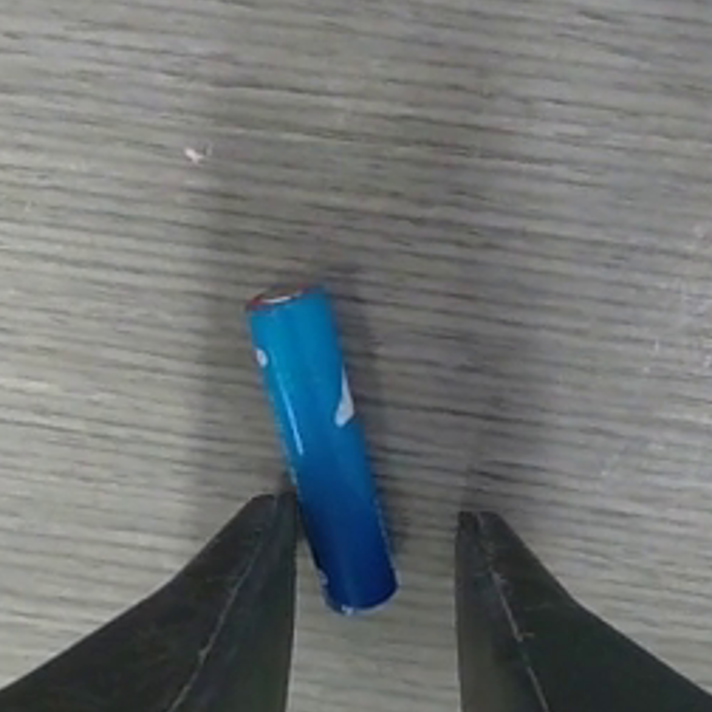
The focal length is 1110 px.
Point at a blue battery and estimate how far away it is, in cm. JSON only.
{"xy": [320, 447], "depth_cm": 13.9}
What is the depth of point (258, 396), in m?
0.146
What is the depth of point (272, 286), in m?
0.141
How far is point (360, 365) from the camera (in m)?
0.144
